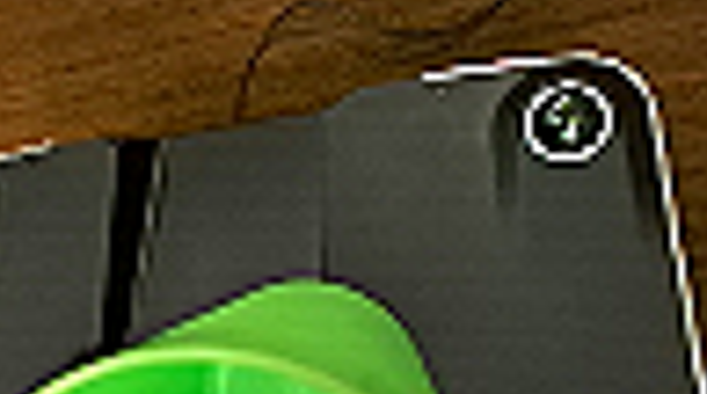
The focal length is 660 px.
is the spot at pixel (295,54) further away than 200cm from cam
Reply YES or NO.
NO
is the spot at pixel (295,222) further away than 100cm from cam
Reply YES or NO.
NO
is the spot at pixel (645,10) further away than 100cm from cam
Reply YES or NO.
NO
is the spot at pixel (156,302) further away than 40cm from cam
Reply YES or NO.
YES
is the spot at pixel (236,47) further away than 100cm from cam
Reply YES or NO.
NO
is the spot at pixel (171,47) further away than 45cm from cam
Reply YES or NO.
YES
